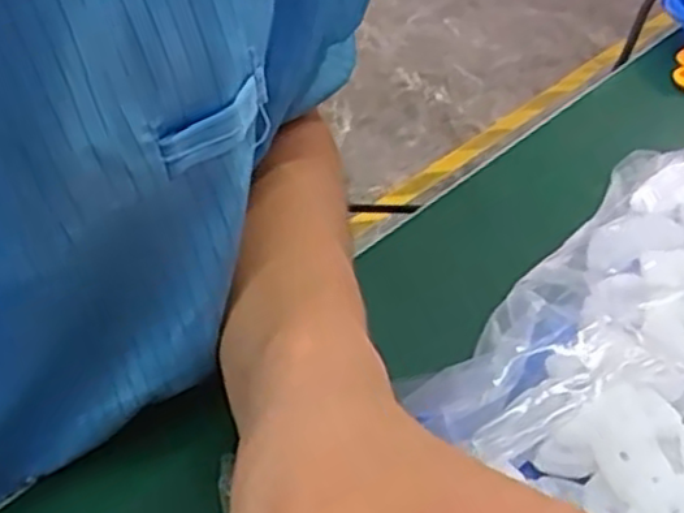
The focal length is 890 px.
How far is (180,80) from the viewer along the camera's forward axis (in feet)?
0.766

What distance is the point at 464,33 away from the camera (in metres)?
1.794

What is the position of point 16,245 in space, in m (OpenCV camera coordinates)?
(-0.084, -0.003, 0.232)

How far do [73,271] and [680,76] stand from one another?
37.6 centimetres

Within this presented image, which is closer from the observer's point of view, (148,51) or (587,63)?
(148,51)

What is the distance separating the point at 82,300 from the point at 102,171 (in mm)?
42

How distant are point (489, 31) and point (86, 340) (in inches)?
64.76

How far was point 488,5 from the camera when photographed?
1.898 m

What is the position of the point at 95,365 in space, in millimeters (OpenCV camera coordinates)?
(-75, 33, 275)

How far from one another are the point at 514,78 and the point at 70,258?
151.4 centimetres

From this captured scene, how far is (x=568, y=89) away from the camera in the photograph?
168.4 centimetres

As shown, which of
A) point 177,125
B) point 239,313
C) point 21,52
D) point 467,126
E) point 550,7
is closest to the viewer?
point 21,52

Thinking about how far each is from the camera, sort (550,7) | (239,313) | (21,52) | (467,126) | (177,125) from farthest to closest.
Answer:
(550,7)
(467,126)
(239,313)
(177,125)
(21,52)

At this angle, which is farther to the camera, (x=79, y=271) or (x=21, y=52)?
(x=79, y=271)

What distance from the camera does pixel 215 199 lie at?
0.848 feet

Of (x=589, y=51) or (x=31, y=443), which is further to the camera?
(x=589, y=51)

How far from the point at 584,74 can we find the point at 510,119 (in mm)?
210

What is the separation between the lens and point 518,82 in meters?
1.641

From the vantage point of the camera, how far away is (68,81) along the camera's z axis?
21.2 cm

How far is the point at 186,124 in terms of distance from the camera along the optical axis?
0.788 ft

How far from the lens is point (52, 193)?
22.7 cm

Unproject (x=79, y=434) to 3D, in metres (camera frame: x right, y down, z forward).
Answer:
(-0.085, 0.058, 0.295)
